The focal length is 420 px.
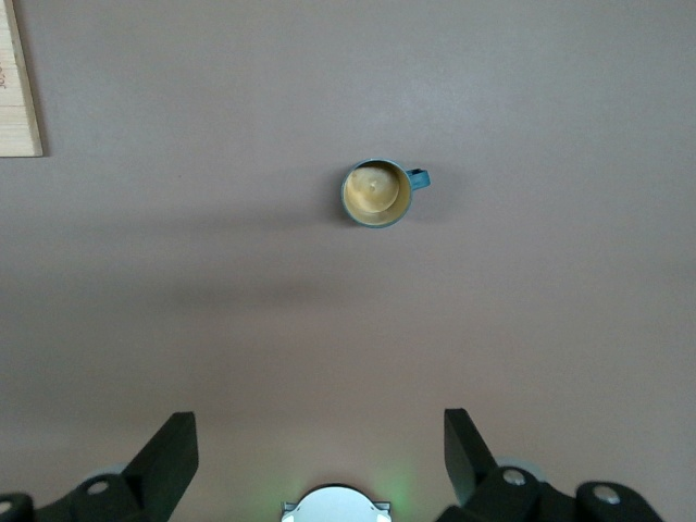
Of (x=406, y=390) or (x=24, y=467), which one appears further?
(x=24, y=467)

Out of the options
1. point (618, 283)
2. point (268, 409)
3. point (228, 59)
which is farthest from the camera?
point (268, 409)

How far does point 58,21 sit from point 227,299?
0.42 m

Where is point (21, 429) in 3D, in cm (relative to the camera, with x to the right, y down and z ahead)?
(-54.7, 27.6, 69.3)

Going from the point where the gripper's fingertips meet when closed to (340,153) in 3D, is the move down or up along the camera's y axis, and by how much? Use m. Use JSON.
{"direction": "up", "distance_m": 0.207}

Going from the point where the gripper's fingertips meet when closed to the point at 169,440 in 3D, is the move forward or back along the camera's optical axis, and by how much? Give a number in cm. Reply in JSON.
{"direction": "back", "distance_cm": 3.5}

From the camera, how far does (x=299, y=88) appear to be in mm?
549

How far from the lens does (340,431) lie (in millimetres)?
683

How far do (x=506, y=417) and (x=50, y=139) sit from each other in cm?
78.6

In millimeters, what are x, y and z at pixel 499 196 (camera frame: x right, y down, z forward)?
(206, -92, 581)

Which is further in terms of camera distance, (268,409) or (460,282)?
(268,409)

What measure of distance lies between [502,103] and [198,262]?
47.5 cm

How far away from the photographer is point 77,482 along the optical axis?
721 millimetres

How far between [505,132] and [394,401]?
432 mm

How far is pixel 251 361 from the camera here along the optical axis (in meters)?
0.65

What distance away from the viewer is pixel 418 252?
0.60 meters

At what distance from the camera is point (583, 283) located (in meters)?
0.61

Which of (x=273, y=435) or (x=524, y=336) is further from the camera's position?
(x=273, y=435)

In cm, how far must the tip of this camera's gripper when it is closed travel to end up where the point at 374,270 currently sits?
45.3

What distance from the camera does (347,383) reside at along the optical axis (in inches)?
25.98

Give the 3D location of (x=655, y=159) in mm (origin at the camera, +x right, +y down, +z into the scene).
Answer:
(412, -140, 564)

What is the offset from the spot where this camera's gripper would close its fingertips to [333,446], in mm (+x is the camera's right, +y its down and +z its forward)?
(-18, 243, 527)

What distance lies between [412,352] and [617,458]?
15.45 inches

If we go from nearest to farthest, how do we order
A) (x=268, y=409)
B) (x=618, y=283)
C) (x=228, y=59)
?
(x=228, y=59), (x=618, y=283), (x=268, y=409)

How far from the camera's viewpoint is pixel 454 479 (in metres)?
0.14

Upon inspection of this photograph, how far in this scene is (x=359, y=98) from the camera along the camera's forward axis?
0.55 metres

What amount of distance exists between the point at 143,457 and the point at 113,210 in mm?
568
